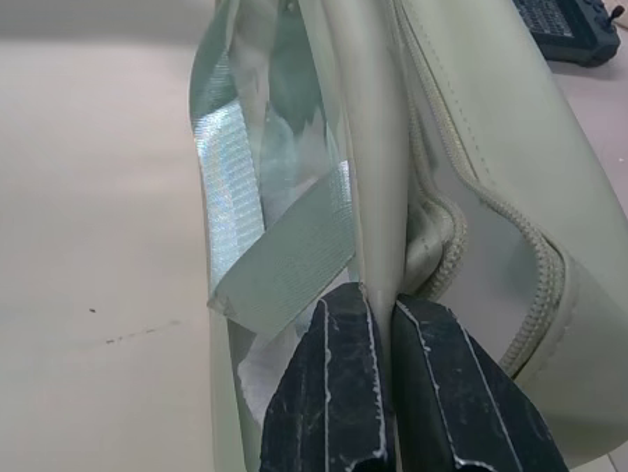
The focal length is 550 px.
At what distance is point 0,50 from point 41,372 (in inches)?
7.41

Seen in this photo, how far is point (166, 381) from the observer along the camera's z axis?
0.227 metres

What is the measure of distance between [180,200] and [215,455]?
12.6 centimetres

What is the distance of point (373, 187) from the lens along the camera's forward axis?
0.099m

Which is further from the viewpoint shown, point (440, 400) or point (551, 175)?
point (551, 175)

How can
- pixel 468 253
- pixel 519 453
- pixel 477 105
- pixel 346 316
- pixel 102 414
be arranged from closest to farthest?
pixel 519 453, pixel 346 316, pixel 468 253, pixel 477 105, pixel 102 414

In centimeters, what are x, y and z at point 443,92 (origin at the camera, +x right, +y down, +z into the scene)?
(3.2, -3.5, 13.5)

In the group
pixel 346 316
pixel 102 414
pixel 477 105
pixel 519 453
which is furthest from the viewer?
pixel 102 414

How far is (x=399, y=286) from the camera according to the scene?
0.308ft

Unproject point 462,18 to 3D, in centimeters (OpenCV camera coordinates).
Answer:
(4.0, -5.8, 14.7)

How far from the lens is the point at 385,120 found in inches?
4.10

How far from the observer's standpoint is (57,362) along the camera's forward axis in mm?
220

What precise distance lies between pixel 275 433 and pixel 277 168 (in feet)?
0.425

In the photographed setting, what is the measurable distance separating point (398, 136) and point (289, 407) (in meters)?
0.058

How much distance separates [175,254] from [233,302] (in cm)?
11.7

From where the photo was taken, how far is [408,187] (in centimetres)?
10.4

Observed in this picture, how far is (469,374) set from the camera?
0.069 meters

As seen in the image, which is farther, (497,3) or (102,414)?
(102,414)

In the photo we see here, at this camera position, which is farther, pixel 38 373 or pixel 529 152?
pixel 38 373

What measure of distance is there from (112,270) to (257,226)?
0.094m

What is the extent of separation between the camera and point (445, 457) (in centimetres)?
6.0

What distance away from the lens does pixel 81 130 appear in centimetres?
29.0

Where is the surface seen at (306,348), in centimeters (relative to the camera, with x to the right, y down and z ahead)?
(-0.1, 1.5, 7.5)
